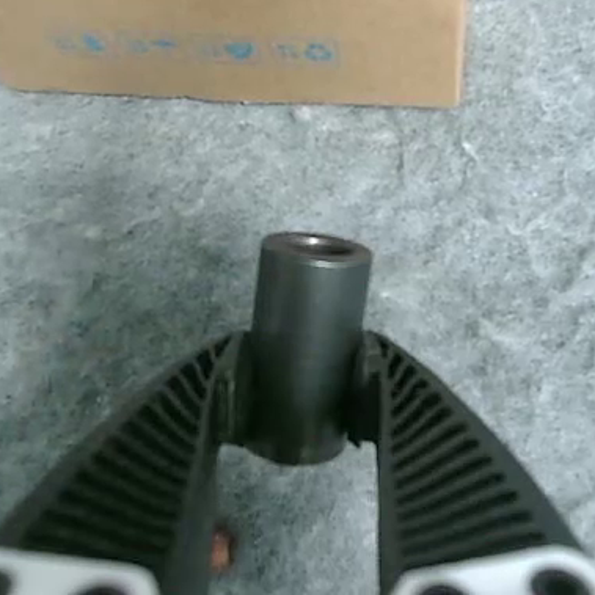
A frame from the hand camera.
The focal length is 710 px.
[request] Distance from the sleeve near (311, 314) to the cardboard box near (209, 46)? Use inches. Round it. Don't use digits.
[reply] Four inches.
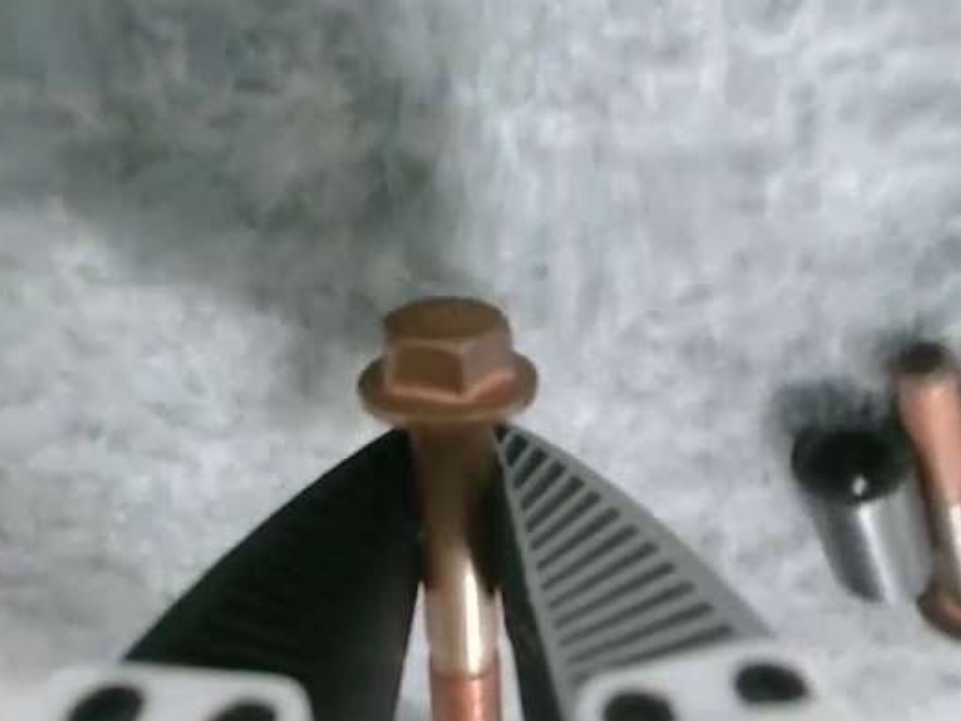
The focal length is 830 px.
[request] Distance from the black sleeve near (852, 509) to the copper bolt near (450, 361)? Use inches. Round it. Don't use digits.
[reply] Three inches.
